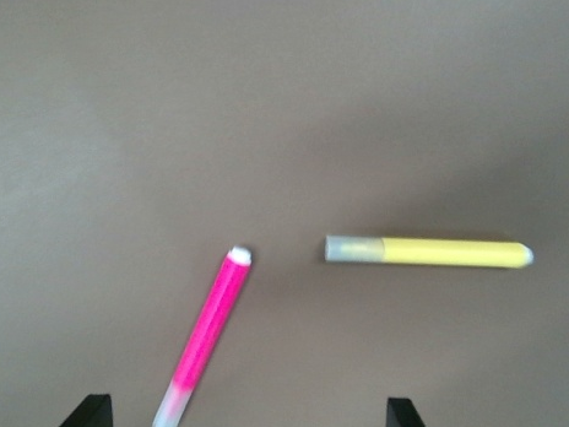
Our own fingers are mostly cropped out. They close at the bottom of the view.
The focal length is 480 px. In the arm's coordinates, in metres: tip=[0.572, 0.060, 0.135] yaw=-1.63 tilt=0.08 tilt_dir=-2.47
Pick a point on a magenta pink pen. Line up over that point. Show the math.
Magenta pink pen: at (236, 268)
Where the gripper would land: (255, 290)
Offset right in the picture ≈ -0.012 m
Offset up in the picture ≈ 0.018 m
Picture right, in the arm's axes = (cos(yaw), sin(yaw)) = (cos(-1.63), sin(-1.63)) = (-0.059, -0.998)
Picture up, in the arm's axes = (-sin(yaw), cos(yaw)) = (0.998, -0.059)
Move = offset right × picture right + offset up × picture up = -0.012 × (-0.059, -0.998) + 0.018 × (0.998, -0.059) = (0.019, 0.011) m
Target = tip + move = (0.572, 0.060) + (0.019, 0.011) = (0.591, 0.071) m
Length of the move = √(0.019² + 0.011²) = 0.022 m
Already lined up (within 0.02 m)? 0.022 ≥ 0.02, so no
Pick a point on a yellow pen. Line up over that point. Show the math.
Yellow pen: at (341, 249)
Where the gripper would land: (255, 290)
Offset right in the picture ≈ 0.053 m
Offset up in the picture ≈ 0.028 m
Picture right, in the arm's axes = (cos(yaw), sin(yaw)) = (cos(-1.63), sin(-1.63)) = (-0.059, -0.998)
Picture up, in the arm's axes = (-sin(yaw), cos(yaw)) = (0.998, -0.059)
Move = offset right × picture right + offset up × picture up = 0.053 × (-0.059, -0.998) + 0.028 × (0.998, -0.059) = (0.025, -0.055) m
Target = tip + move = (0.572, 0.060) + (0.025, -0.055) = (0.597, 0.005) m
Length of the move = √(0.025² + (-0.055)²) = 0.060 m
Already lined up (within 0.02 m)? 0.060 ≥ 0.02, so no
